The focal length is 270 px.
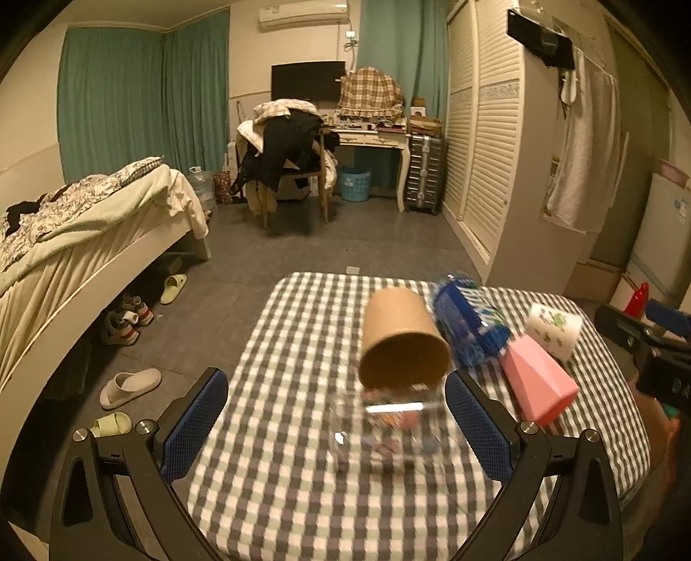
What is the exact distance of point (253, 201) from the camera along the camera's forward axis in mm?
1851

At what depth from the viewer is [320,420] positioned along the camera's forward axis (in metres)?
0.228

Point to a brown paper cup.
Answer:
(402,341)

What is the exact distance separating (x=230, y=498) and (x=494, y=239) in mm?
1572

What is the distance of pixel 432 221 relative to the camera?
82.30 inches

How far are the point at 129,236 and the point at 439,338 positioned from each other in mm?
1196

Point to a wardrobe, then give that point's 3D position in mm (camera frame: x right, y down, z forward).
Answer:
(488, 130), at (958, -1039, 1224)

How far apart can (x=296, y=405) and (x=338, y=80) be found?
2723 mm

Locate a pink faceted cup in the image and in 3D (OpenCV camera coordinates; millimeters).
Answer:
(538, 382), at (207, 89, 203)

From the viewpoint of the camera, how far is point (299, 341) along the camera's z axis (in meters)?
0.307

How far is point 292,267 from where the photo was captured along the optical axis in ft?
4.735

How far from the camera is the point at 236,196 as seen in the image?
7.864ft

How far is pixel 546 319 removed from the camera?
26.8cm

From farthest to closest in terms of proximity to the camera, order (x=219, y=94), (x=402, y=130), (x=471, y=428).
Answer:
(x=219, y=94) > (x=402, y=130) > (x=471, y=428)

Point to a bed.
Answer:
(78, 242)

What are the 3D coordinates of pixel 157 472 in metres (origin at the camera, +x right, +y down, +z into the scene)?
(-0.044, 0.044, 0.044)

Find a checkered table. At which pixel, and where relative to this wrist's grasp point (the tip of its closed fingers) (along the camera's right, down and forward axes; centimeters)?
(277, 488), offset (-4.8, 12.3, 4.1)

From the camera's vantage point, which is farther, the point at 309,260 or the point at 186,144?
the point at 186,144

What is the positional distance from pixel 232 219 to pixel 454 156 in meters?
1.976

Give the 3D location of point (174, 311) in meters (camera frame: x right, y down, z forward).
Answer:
(-0.778, 0.076, 1.115)

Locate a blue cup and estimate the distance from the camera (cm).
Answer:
[469,324], 26.0 cm

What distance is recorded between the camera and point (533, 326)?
28.0cm

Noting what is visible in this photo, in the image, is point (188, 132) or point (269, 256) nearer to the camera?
point (269, 256)
